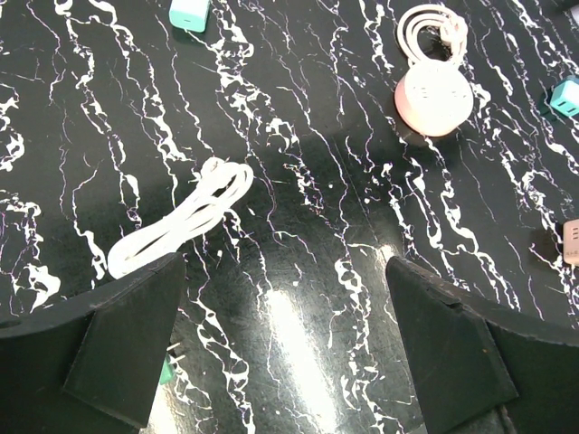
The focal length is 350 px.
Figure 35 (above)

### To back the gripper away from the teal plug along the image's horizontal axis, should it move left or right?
right

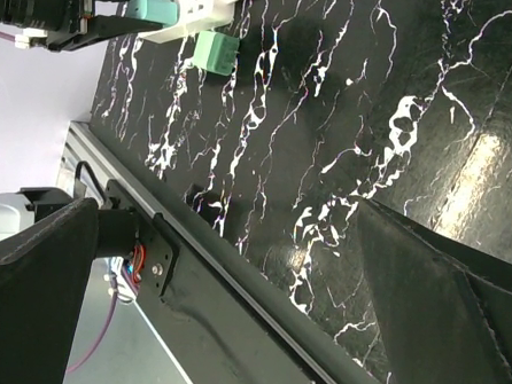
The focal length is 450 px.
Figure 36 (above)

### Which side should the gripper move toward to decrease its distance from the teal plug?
left

